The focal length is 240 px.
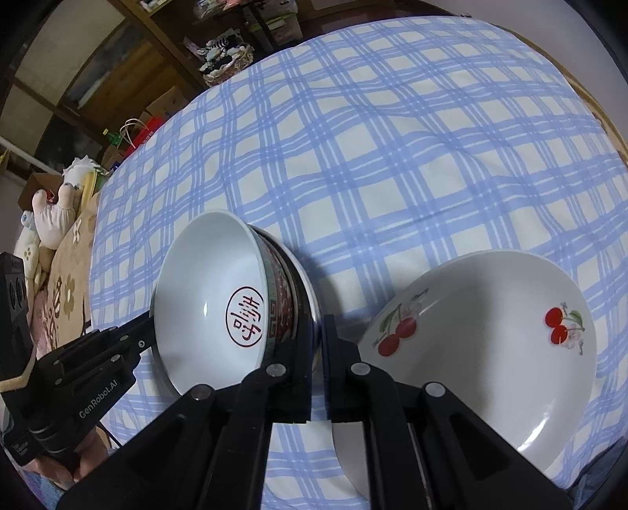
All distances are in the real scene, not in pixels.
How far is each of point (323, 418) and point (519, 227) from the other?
19.6cm

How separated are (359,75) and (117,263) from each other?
420 mm

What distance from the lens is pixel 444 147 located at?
0.152 m

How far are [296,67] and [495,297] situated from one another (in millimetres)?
340

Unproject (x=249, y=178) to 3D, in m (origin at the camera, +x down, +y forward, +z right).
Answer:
(-0.077, 0.214, -0.060)

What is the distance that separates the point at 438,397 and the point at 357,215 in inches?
5.23

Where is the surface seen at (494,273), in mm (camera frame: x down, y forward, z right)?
(8, 113, 107)

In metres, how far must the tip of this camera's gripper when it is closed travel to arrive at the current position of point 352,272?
0.052

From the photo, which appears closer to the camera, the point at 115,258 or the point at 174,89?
the point at 115,258

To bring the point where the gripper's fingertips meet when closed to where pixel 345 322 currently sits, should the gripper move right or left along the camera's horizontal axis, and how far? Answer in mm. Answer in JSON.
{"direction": "right", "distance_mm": 21}

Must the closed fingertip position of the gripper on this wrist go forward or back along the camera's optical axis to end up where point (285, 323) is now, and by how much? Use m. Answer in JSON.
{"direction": "back", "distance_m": 0.020}

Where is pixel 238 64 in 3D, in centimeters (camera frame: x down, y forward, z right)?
(-92.7, 82.2, -35.5)

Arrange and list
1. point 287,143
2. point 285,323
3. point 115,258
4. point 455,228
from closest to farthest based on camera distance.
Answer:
1. point 285,323
2. point 455,228
3. point 287,143
4. point 115,258

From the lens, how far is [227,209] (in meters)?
0.217

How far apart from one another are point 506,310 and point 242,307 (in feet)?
0.582

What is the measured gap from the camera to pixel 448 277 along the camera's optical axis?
11.9 centimetres

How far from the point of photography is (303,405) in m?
0.069

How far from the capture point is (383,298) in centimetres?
15.5

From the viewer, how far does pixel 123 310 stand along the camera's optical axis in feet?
0.837

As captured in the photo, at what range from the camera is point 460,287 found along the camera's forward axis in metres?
0.122

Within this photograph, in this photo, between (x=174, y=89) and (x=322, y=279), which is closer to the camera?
(x=322, y=279)

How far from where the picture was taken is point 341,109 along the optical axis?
0.192 meters

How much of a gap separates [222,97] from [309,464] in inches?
17.49

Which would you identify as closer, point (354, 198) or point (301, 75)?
point (354, 198)

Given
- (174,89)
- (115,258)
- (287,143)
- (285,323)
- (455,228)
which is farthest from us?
(174,89)

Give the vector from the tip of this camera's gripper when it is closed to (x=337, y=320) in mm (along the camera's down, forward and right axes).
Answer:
(5, 32, 15)

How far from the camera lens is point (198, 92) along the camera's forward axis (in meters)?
0.961
